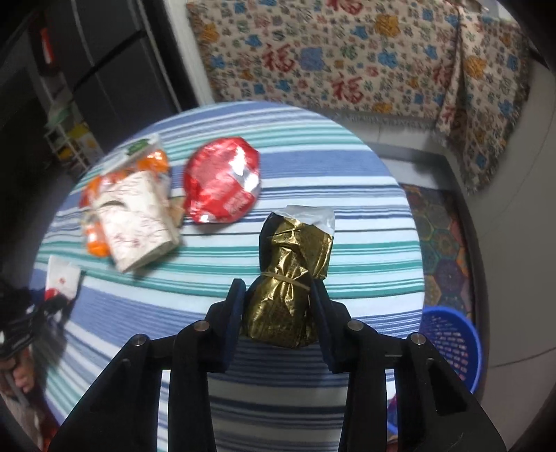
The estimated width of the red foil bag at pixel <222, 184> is 77 mm.
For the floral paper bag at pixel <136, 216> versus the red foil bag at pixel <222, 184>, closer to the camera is the floral paper bag.
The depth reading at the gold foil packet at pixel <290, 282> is 105 mm.
